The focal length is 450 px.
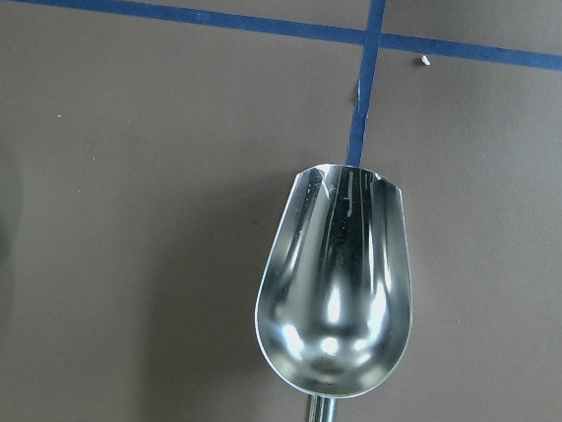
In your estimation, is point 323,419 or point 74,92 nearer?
point 323,419

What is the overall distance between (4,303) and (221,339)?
165 mm

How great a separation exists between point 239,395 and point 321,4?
283 millimetres

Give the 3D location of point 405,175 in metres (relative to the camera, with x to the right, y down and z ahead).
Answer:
(0.087, -0.024, 0.315)

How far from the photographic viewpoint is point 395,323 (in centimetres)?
28.7

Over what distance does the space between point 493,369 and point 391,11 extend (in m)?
0.26

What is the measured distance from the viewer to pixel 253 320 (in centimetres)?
32.8

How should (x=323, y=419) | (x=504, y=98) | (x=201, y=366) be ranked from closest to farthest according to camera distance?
(x=323, y=419) → (x=504, y=98) → (x=201, y=366)

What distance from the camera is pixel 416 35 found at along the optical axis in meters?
0.31

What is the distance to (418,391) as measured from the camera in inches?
12.59

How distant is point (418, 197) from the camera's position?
0.32 m

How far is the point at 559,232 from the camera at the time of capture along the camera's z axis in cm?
30.8

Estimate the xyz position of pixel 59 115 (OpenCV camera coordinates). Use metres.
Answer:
(-0.161, -0.069, 0.334)

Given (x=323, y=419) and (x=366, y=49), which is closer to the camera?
(x=323, y=419)

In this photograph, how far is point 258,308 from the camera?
11.17 inches

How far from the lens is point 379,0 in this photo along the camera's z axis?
1.023ft

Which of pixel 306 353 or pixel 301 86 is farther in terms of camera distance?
pixel 301 86

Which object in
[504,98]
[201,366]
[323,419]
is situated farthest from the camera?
[201,366]

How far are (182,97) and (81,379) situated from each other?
21.9 centimetres

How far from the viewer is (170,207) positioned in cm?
33.0

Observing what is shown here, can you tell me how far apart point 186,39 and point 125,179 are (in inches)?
4.29

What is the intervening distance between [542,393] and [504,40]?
24.6 centimetres

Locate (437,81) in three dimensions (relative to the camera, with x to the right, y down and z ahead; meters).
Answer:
(0.108, -0.089, 0.311)
